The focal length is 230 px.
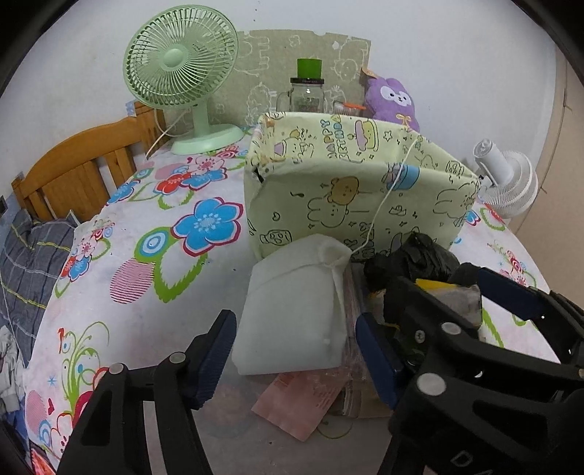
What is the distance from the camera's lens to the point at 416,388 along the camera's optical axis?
3.9 centimetres

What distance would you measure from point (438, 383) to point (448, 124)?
2.755 feet

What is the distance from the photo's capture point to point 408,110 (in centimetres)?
41.6

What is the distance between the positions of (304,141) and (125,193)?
307mm

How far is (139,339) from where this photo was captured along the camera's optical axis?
140 millimetres

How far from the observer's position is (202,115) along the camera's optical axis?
38.9cm

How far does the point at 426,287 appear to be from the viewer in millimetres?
98

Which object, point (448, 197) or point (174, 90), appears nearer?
point (448, 197)

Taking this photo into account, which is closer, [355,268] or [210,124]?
[355,268]

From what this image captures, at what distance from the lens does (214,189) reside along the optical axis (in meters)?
0.287

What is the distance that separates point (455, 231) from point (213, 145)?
0.439 meters

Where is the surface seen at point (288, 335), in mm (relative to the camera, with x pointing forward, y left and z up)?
(113, 3, -42)

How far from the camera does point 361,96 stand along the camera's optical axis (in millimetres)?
487

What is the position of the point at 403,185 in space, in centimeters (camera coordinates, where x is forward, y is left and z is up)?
(13.6, -7.4, 4.8)

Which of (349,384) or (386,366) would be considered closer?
(386,366)

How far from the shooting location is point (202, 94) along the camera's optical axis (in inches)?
11.90

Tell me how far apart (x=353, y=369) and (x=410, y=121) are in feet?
1.803
